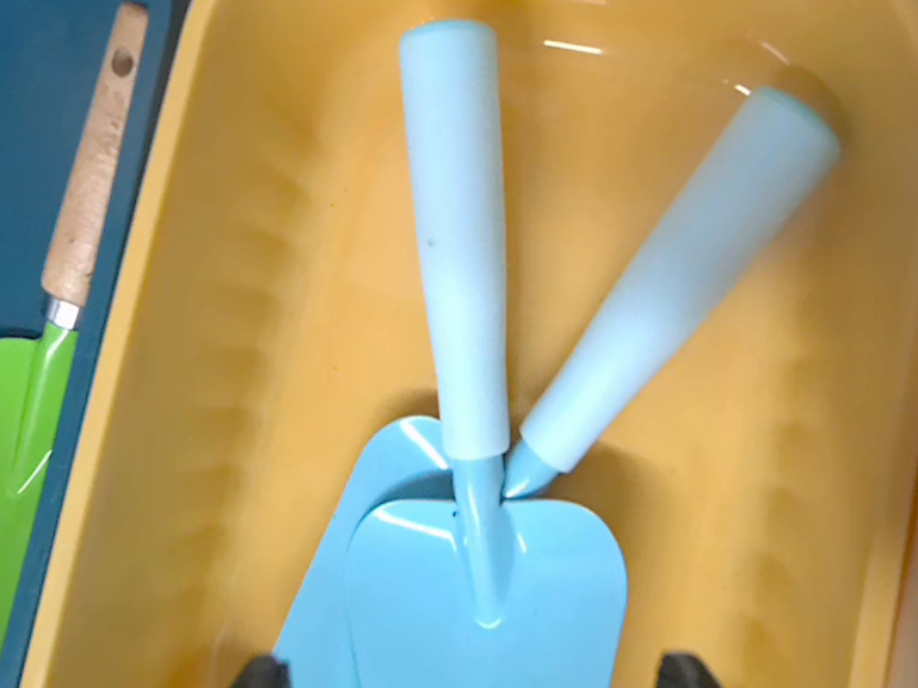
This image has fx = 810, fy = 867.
(1) what sideways direction should the pale blue handle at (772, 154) move in to be centred in the image horizontally?
Solution: left
(2) Is the pale blue handle too wide for a parallel gripper with a 50 mm stroke?
Solution: No
